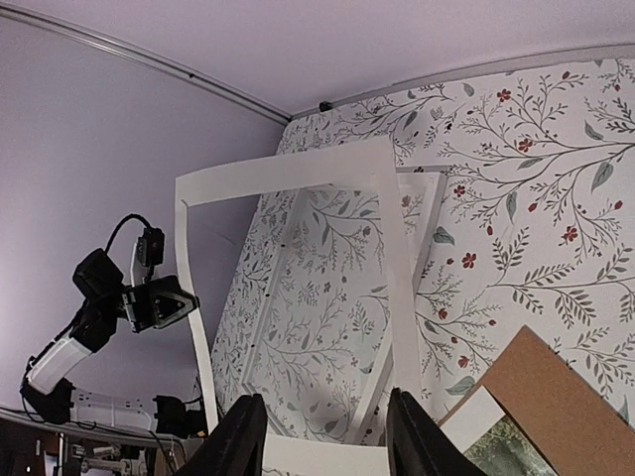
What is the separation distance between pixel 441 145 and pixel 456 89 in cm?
8.3

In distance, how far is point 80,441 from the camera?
829 millimetres

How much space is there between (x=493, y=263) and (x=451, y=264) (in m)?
0.050

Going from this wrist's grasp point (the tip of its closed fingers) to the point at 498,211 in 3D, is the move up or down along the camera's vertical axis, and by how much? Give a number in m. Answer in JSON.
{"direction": "up", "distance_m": 0.077}

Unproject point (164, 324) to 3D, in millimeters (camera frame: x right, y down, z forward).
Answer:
(-220, 126, 436)

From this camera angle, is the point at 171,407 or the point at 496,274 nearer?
the point at 496,274

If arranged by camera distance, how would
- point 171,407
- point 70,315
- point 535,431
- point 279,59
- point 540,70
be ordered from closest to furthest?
point 535,431 → point 540,70 → point 279,59 → point 171,407 → point 70,315

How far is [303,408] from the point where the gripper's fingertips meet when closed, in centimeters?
42.1

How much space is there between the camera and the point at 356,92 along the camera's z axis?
60.8 cm

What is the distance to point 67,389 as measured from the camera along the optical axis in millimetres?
502

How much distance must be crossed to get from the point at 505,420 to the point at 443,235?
0.203 meters

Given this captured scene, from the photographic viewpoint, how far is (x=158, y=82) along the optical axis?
711 mm

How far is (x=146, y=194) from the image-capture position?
0.747m

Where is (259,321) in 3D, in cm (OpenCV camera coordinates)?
(-11.6, 16.6, 63.6)

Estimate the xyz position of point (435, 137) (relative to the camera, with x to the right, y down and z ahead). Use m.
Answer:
(0.147, -0.126, 0.401)

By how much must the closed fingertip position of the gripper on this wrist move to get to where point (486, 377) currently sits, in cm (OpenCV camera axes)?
(14.9, 7.4, 16.7)

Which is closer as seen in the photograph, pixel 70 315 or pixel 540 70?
pixel 540 70

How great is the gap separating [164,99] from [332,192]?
511mm

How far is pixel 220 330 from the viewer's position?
818 mm

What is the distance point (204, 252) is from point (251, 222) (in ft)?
0.475

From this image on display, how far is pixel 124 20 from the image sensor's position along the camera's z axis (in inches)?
20.78

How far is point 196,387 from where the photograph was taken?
2.847 ft

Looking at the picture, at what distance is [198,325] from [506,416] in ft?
1.266

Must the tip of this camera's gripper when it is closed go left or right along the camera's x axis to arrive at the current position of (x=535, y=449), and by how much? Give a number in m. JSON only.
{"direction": "right", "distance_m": 0.173}

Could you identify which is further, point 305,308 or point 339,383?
point 305,308

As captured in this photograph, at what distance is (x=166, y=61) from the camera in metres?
0.691

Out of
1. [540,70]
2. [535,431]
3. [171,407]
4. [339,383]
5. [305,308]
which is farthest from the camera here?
[171,407]
